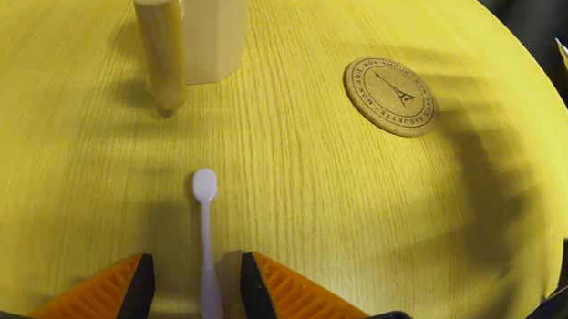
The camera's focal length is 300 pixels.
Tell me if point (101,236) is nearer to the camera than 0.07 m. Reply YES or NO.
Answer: NO
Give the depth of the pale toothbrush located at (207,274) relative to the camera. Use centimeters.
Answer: 14.4 cm
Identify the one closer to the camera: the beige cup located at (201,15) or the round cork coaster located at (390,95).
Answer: The beige cup
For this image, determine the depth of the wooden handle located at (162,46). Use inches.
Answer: 5.0 in
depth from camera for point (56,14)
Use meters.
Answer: 0.220 m
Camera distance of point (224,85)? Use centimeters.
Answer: 21.2 cm
